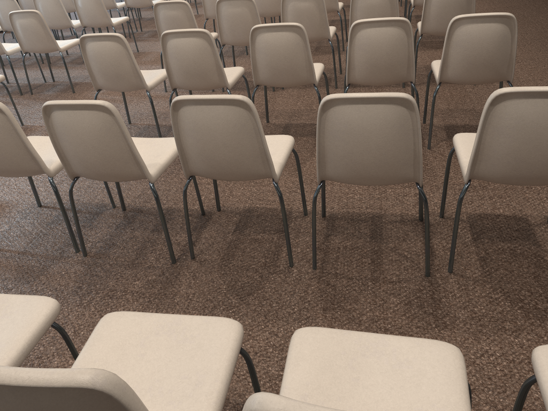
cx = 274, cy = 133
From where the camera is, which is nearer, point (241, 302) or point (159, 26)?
point (241, 302)

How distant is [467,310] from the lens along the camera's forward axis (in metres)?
1.89

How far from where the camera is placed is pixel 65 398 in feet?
2.53

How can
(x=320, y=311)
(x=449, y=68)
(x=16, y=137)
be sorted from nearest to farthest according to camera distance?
(x=320, y=311) < (x=16, y=137) < (x=449, y=68)

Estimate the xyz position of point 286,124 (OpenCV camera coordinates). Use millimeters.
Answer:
(95, -68, 3713)

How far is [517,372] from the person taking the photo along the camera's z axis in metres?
1.63

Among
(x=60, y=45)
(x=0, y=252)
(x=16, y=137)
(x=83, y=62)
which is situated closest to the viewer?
(x=16, y=137)

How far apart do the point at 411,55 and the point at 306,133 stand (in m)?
1.00

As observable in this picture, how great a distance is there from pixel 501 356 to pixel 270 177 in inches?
43.6

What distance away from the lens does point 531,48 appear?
4831mm

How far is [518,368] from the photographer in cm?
164

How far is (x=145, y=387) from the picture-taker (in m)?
1.21

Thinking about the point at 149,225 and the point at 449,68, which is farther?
the point at 449,68

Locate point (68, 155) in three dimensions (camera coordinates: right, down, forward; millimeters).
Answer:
(-940, 105, 2149)

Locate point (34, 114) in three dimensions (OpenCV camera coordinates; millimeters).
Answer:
(-2297, -180, 4499)

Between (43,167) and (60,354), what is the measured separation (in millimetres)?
869

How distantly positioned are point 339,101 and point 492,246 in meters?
1.12

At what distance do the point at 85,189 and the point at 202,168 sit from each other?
139 cm

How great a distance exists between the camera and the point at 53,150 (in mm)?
2589

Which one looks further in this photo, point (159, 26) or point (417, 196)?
point (159, 26)

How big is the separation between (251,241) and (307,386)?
130 centimetres

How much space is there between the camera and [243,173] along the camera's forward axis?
2.04 m

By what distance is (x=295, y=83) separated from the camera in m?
3.15
